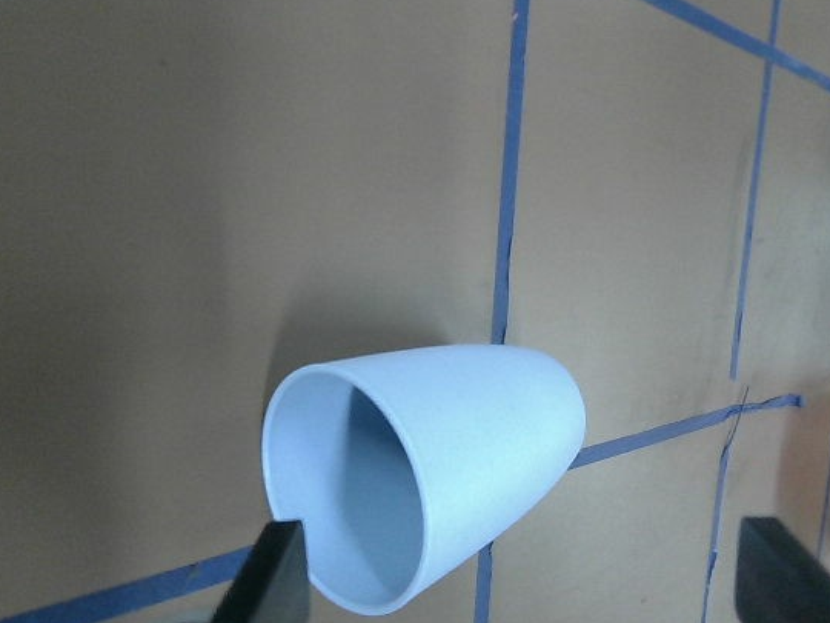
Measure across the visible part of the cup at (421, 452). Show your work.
Physical size ≈ 7.2 cm
Edge pixels: (354, 359), (486, 541)
Apparent size = √((486 - 354)² + (541 - 359)²) = 225 px
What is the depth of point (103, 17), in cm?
19.4
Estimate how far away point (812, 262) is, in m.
0.57
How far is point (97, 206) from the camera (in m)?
0.20
